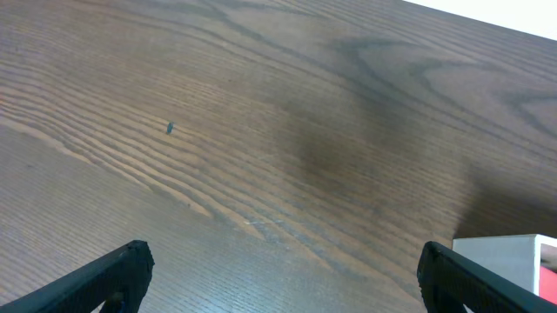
Of point (216, 116) and point (234, 263), the one nearer the lens is point (234, 263).
Relative to point (491, 296), point (151, 80) is further back by 290 millimetres.
Looking through the camera, point (526, 188) is about 292 millimetres away.
Point (387, 202) appears at a camera distance of 294 millimetres.
From where the picture was taken, point (303, 102) is about 334 millimetres away.
The direct distance between point (526, 188) and point (491, 296) works out to 309 millimetres.
